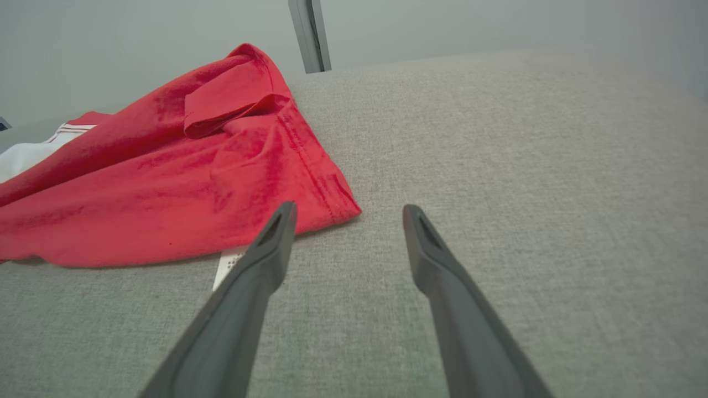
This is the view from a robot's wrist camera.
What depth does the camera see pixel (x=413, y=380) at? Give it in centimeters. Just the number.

10.4

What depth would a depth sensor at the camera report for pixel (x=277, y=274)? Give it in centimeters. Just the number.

8.2

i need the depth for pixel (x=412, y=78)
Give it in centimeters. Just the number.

29.1

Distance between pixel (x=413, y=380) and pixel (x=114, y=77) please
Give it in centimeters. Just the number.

91.3

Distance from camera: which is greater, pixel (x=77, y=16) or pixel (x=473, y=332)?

pixel (x=77, y=16)

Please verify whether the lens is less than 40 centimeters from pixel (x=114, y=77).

No.

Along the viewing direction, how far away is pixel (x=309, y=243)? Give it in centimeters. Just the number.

15.1

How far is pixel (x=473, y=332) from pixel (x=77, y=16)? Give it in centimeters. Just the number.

92.1

